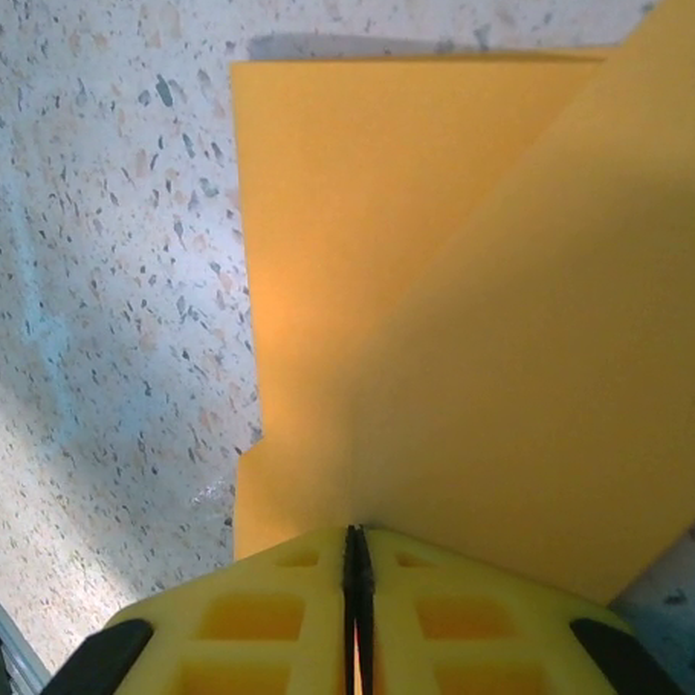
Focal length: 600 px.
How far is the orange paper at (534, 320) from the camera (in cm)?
6.6
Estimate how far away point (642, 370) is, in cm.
5.6
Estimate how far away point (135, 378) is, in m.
0.128
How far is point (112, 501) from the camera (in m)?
0.158
